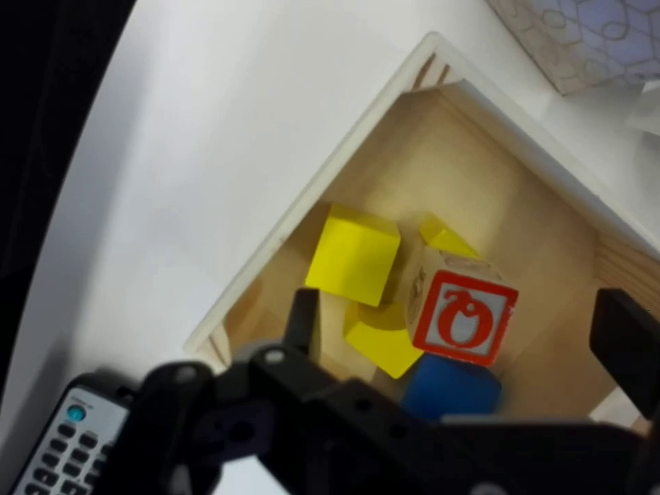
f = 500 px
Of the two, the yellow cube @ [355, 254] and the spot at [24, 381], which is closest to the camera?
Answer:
the yellow cube @ [355, 254]
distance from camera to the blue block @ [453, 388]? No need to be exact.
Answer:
21 cm
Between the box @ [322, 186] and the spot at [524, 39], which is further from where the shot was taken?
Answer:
the spot at [524, 39]
